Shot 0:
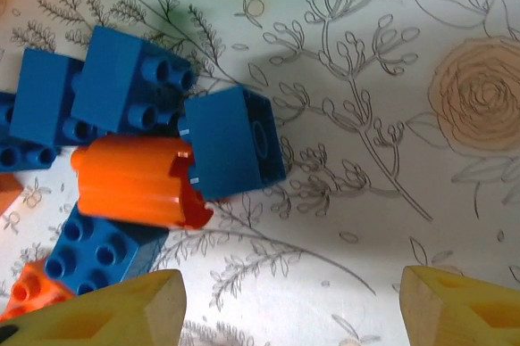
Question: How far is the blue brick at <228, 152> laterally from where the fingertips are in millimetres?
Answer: left: 19

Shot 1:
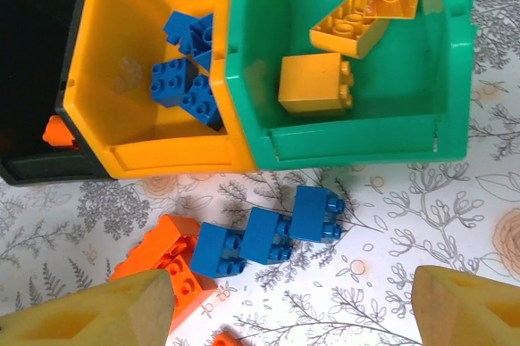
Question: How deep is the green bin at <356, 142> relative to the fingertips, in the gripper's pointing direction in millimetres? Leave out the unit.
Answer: 109

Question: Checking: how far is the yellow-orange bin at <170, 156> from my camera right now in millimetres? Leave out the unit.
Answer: 237

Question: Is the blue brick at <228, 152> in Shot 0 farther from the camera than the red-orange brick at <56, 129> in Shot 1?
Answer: No.

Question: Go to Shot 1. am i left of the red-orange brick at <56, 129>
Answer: No.

